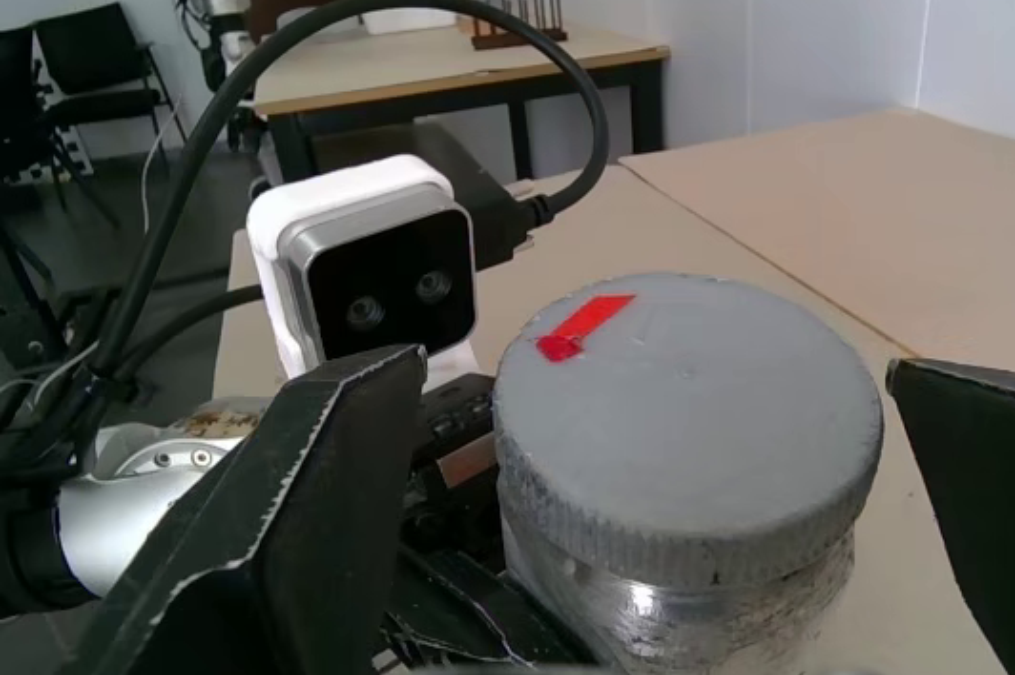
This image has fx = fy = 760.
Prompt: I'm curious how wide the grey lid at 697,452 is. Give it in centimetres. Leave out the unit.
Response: 4.7

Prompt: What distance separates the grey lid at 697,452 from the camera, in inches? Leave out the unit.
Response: 3.5

